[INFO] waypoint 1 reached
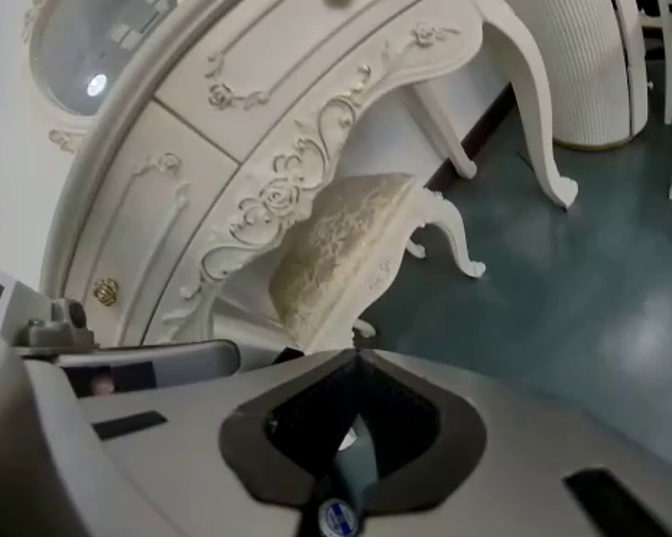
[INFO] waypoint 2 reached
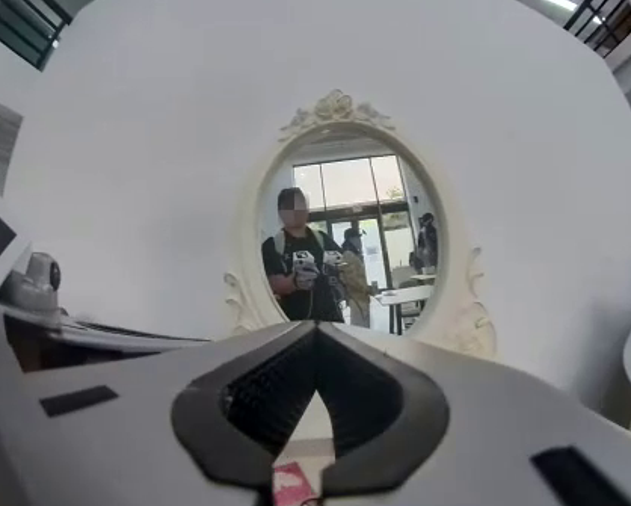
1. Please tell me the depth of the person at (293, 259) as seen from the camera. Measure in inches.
21.0 inches
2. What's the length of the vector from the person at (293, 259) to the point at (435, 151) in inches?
16.9 inches
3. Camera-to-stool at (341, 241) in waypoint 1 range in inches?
13.8 inches
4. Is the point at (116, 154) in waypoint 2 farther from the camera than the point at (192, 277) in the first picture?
yes
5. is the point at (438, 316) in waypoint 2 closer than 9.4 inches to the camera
no
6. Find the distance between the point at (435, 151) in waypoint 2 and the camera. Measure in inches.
18.6 inches
